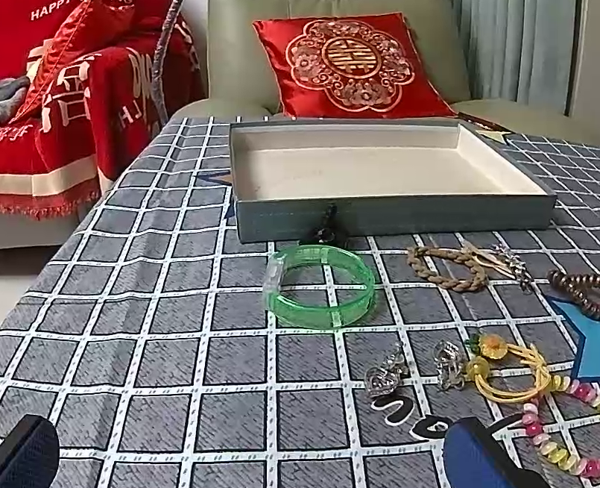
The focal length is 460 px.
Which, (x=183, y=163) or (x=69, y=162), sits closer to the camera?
(x=183, y=163)

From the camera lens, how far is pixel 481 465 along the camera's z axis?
0.282 ft

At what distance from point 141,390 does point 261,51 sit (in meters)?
1.14

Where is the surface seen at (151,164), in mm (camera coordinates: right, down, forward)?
(-165, -92, 496)

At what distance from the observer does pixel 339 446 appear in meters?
0.20

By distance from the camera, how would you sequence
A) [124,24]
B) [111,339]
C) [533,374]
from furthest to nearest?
[124,24] > [111,339] > [533,374]

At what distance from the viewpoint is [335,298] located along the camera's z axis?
0.985 feet

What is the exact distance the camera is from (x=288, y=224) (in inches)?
13.93

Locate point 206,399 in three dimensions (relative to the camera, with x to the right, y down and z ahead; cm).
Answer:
(-4.7, 8.0, 22.5)

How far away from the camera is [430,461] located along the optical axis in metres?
0.19

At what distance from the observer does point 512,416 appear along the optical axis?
214 millimetres

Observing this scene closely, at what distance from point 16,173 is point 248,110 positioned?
594 millimetres

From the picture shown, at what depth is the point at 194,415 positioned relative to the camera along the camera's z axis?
0.707ft

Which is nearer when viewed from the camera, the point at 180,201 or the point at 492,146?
the point at 180,201

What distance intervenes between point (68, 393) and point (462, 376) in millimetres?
220

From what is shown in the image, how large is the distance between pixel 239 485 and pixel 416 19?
4.510ft

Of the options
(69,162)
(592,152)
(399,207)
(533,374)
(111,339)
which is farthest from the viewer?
(69,162)

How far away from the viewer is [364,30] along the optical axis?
1.11m

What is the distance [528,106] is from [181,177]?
973 mm

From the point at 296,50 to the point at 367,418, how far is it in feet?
3.38

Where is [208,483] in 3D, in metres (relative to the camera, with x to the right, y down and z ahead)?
(-0.039, 0.107, 0.182)

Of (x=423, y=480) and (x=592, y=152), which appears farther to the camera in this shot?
(x=592, y=152)

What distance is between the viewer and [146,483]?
0.589ft
